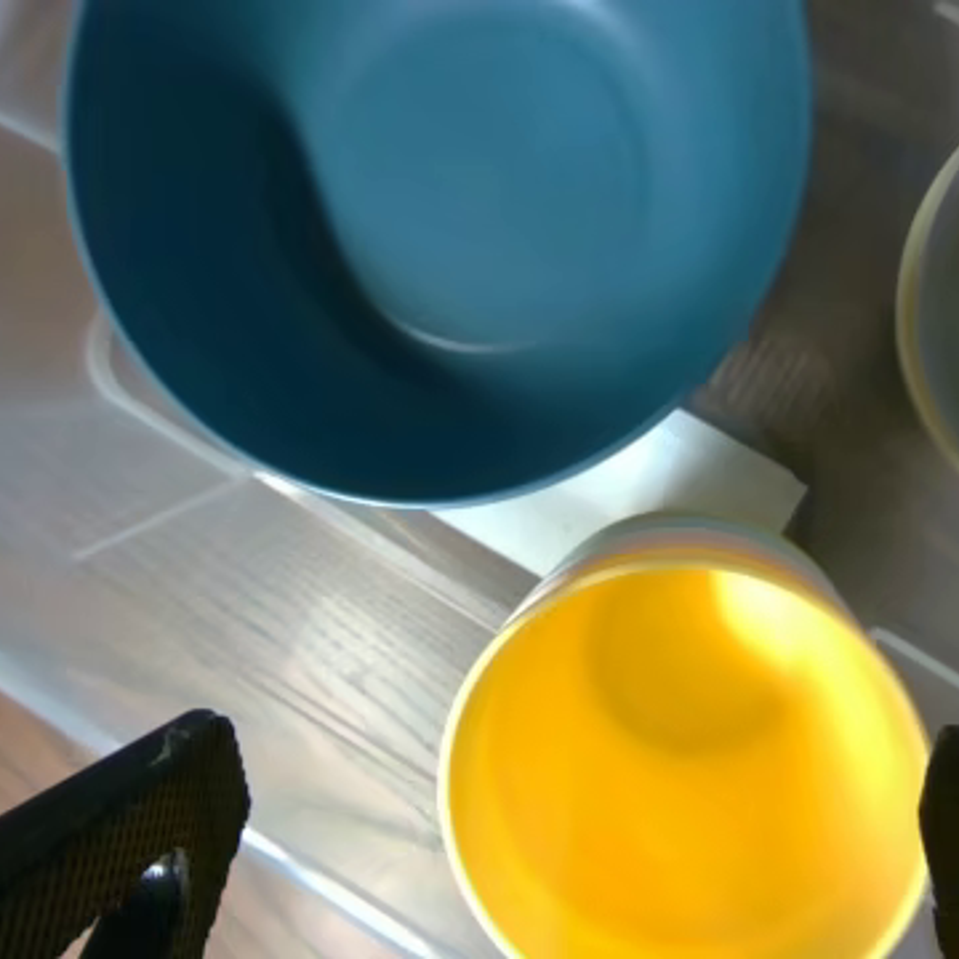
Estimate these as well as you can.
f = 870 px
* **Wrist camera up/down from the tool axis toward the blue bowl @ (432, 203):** Up.
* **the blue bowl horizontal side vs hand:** Left.
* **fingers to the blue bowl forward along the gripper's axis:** 7.4 inches.
